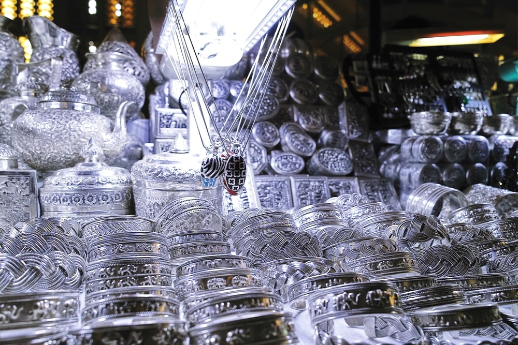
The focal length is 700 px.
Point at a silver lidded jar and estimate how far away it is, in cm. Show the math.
Position in the image: (87, 190)
Edge pixels: (39, 197), (132, 183)
Span in the image = sqrt((132 - 39)^2 + (197 - 183)^2) = 94 px
Physical span: about 11.7 cm
Distance from the camera = focal length * physical span / span in the image = 700 * 11.7 / 94 = 87.1 cm
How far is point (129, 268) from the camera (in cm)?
67.0
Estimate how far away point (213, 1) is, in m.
0.88
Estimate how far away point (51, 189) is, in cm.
86.2
